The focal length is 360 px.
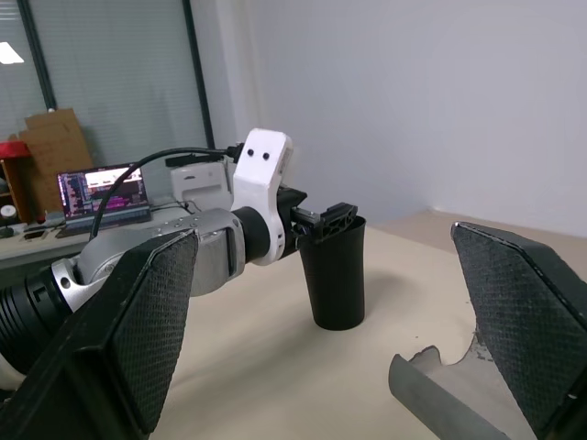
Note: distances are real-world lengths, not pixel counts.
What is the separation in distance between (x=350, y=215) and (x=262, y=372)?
17.7cm

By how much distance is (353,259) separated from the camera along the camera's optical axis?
0.380 meters

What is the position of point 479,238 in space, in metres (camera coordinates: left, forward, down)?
(-0.045, 0.086, 0.006)

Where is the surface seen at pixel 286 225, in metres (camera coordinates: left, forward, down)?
(0.004, 0.331, 0.008)

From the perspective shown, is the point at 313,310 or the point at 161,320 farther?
the point at 313,310

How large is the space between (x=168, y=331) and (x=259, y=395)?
273 mm

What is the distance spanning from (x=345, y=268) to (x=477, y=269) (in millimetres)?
292

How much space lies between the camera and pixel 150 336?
2.72 inches

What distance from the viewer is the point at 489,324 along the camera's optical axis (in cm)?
8.3

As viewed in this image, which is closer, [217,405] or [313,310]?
[217,405]

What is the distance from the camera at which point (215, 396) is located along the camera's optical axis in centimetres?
32.2

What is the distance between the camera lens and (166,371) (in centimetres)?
7.6

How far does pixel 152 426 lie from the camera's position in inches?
2.70

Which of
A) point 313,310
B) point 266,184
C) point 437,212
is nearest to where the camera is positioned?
point 266,184

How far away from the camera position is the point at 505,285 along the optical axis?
76 millimetres

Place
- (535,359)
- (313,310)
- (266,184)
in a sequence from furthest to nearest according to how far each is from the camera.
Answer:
(313,310) → (266,184) → (535,359)

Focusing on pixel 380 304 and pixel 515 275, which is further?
pixel 380 304

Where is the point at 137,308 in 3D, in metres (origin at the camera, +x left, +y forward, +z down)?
(0.028, 0.065, 0.017)

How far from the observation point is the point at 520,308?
7.2cm

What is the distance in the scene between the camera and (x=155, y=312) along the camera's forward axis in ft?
0.235

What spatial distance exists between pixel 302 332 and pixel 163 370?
34.7cm

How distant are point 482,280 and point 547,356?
0.074 feet
